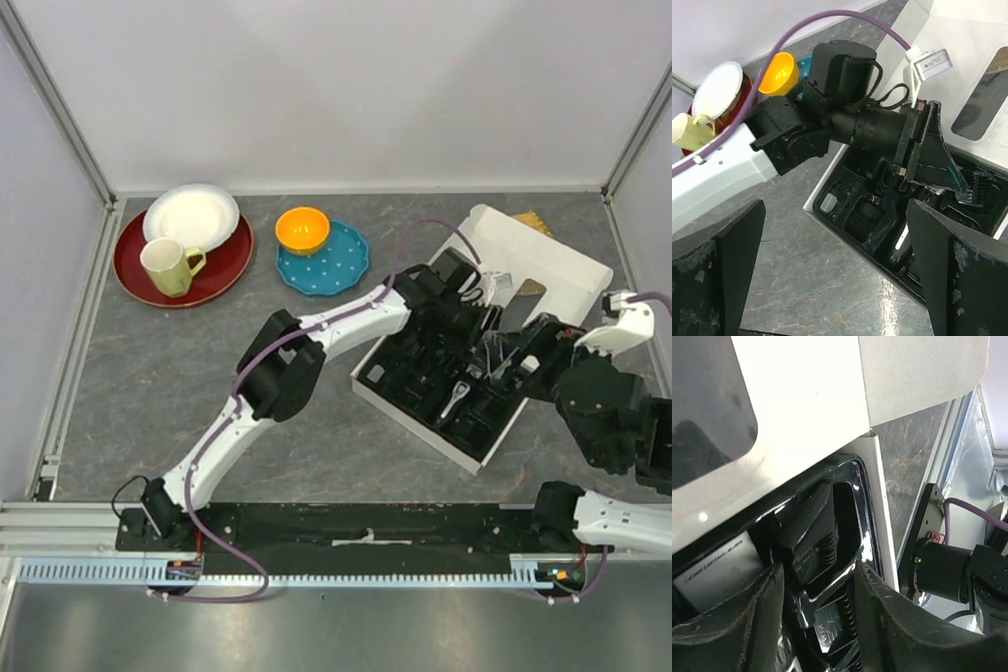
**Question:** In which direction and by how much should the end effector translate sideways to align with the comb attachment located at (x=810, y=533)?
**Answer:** Around 3 millimetres to the left.

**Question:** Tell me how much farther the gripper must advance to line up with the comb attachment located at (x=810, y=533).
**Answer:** 12 millimetres more.

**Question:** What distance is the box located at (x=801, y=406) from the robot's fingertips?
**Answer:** My estimate: 71 millimetres.

